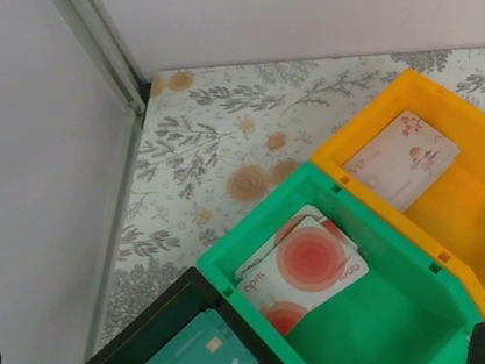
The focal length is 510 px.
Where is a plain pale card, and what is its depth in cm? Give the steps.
Location: (403, 158)
Edge pixels: (378, 134), (430, 186)
Size in the image = sqrt((430 - 378)^2 + (186 - 134)^2) = 74 px
Real size: about 6.0 cm
Depth = focal length * real size / size in the image = 510 * 6.0 / 74 = 41.4 cm
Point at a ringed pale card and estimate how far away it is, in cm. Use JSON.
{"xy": [308, 263], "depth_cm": 39.7}
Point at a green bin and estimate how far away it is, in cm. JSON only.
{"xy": [416, 350], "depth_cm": 38.2}
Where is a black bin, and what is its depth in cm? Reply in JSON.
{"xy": [126, 333], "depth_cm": 36.3}
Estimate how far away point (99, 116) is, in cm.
55.3
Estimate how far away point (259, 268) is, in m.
0.40
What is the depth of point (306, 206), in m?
0.42
